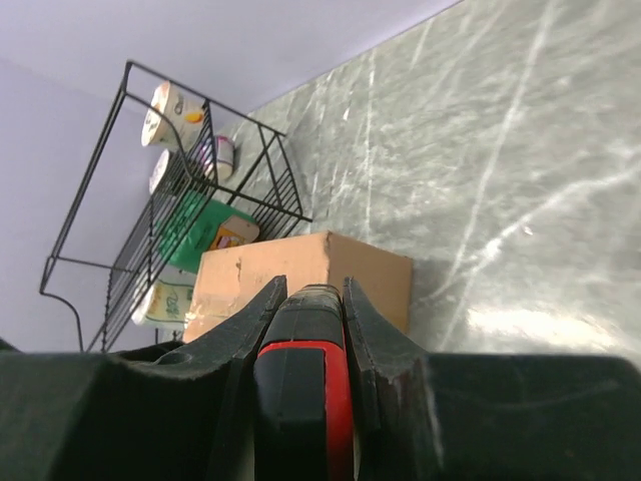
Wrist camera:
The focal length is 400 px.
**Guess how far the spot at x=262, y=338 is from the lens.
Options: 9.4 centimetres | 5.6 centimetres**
9.4 centimetres

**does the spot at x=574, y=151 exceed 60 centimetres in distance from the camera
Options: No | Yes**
No

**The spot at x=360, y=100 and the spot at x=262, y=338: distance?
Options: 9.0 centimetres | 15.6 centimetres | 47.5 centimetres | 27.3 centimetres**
47.5 centimetres

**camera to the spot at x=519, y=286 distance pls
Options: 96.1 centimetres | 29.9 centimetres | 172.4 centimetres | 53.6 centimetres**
29.9 centimetres

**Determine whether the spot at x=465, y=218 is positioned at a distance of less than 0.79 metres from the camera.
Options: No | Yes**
Yes

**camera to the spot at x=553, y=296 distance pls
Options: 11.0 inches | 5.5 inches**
11.0 inches

